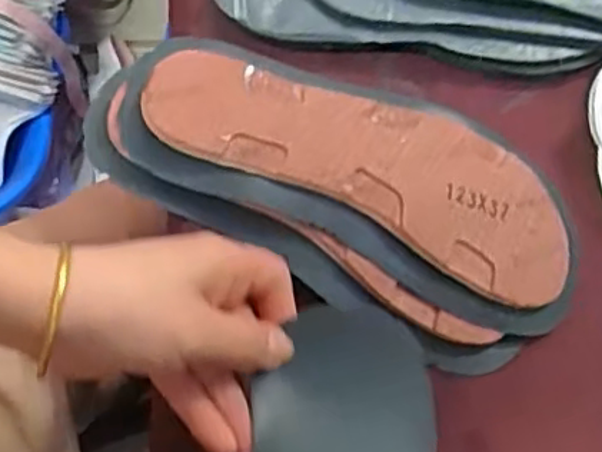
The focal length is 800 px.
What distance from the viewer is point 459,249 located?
1.297 feet

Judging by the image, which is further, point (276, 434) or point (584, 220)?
point (584, 220)

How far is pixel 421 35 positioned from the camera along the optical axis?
1.466 ft

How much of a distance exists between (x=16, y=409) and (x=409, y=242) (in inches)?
9.94

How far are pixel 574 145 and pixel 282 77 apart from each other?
0.564 ft

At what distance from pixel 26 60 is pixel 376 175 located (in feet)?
2.085

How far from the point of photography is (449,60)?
0.454m

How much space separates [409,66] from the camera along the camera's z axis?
0.452 metres

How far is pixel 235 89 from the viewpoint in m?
0.415

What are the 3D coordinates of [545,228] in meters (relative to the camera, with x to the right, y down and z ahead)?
(0.128, 0.001, 0.419)

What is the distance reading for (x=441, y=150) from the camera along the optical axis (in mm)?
413

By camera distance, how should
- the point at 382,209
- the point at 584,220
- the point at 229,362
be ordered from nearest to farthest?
the point at 229,362 < the point at 382,209 < the point at 584,220

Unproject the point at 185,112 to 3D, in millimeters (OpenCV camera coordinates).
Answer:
(-59, -57, 402)

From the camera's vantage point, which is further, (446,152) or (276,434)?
(446,152)

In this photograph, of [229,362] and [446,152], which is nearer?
[229,362]

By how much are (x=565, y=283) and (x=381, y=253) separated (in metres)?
0.101

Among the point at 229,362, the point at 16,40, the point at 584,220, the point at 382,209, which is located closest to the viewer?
the point at 229,362

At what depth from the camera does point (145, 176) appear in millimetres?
413

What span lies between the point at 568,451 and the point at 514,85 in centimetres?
20.2

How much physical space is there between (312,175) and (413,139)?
0.190 feet

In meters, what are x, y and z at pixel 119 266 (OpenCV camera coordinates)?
(-0.074, 0.017, 0.325)

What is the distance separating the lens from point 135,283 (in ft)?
1.060

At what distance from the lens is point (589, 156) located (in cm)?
45.5
